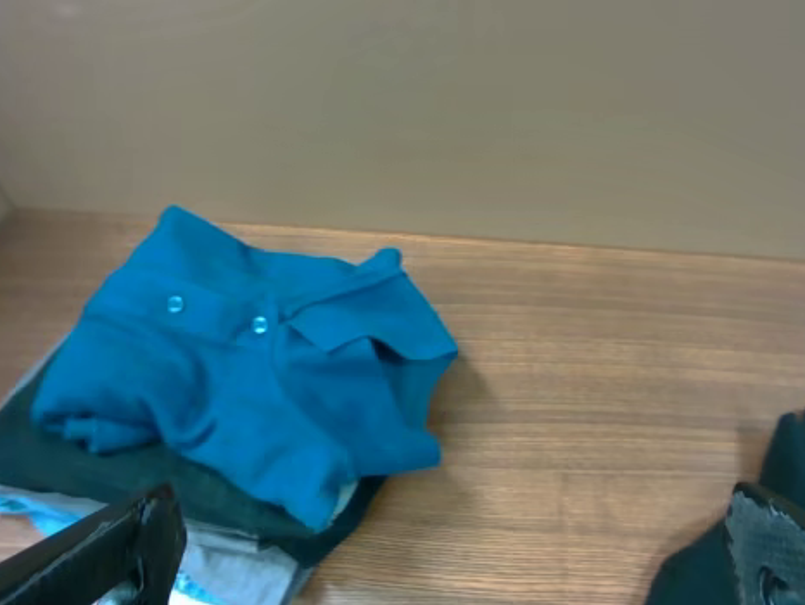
Is the claw left of the blue garment at <256, 355>? Return JSON.
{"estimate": false}
Seen from the wrist camera, is moving the blue garment at <256, 355> toward the dark fabric at <26, 458> a move to the right or to the left? Return JSON.
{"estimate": "left"}
If someone slid the blue garment at <256, 355> over to the dark fabric at <26, 458>, would it travel up or down in the frame? Return JSON.
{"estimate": "down"}
Will moving the gripper forward by 100mm overshoot the blue garment at <256, 355> at the fingertips? Return JSON.
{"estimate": false}
